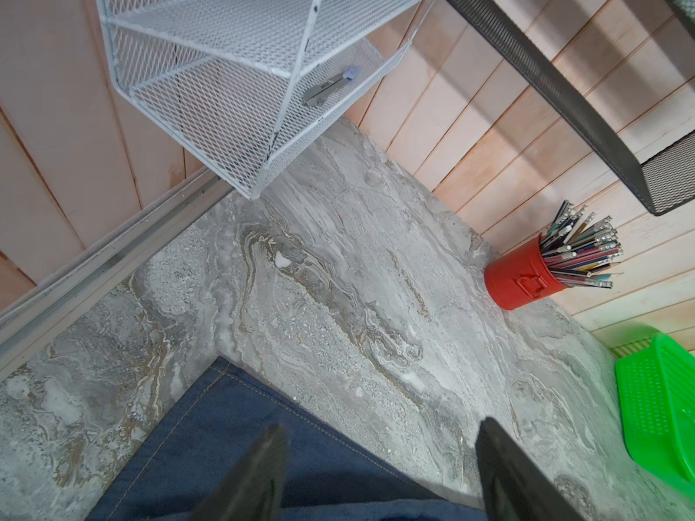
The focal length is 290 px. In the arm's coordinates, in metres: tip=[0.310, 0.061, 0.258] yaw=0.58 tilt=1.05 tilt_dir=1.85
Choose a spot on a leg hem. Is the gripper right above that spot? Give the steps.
Leg hem: at (189, 442)
Going straight down, the gripper lands at: (261, 444)
Gap right in the image: about -0.062 m
Gap up in the image: about 0.002 m
Image right, in the arm's axes = (cos(yaw), sin(yaw)) = (cos(0.58), sin(0.58)) = (0.836, 0.548)
Image up, in the arm's axes = (-sin(yaw), cos(yaw)) = (-0.548, 0.836)
Move = gap right * image right + gap up * image up = -0.062 * (0.836, 0.548) + 0.002 * (-0.548, 0.836) = (-0.053, -0.032) m
New position = tip + move = (0.310, 0.061) + (-0.053, -0.032) = (0.257, 0.029) m
Distance to move = sqrt((-0.053)^2 + (-0.032)^2) = 0.062 m
Lined up (within 0.02 m)? 0.062 >= 0.02, so no
